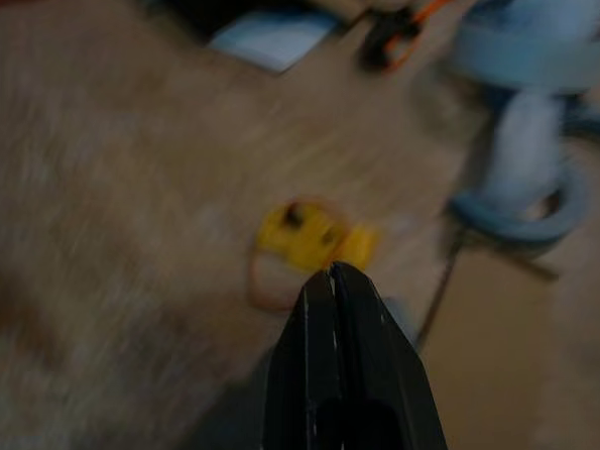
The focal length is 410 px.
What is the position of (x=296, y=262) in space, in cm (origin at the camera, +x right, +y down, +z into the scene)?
(-0.1, 1.5, 16.1)

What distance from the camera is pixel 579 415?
13.2cm

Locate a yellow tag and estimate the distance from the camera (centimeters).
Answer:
[311, 237], 16.7 centimeters

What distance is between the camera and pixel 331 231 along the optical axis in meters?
0.169

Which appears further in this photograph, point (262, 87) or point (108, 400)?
point (262, 87)

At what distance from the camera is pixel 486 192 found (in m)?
0.169

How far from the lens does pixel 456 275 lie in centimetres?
15.8

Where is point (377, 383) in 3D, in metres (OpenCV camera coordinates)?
(0.013, 0.026, 0.068)

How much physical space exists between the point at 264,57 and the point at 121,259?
0.150m

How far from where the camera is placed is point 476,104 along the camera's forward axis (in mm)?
227

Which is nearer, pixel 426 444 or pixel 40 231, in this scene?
pixel 426 444

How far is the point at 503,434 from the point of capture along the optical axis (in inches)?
4.99

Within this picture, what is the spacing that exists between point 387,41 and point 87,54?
180 millimetres

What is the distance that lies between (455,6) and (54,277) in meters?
0.301

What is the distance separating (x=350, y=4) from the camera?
26.7 cm

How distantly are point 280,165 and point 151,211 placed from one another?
62 millimetres

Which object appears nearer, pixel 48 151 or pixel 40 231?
pixel 40 231

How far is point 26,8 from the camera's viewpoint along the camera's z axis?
0.260m
